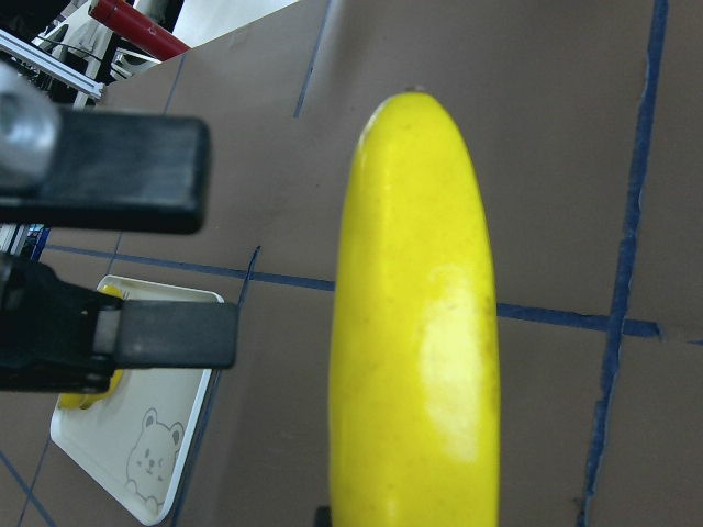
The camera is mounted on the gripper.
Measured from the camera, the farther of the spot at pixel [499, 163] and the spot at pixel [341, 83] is the spot at pixel [341, 83].
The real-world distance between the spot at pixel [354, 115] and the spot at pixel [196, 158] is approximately 429 millimetres.
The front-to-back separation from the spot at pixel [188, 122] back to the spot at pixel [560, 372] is 178 millimetres.
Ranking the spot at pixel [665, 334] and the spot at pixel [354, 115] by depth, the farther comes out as the spot at pixel [354, 115].
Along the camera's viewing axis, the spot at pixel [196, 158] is 152 millimetres out.
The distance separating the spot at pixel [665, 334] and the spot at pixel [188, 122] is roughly 291 millimetres.
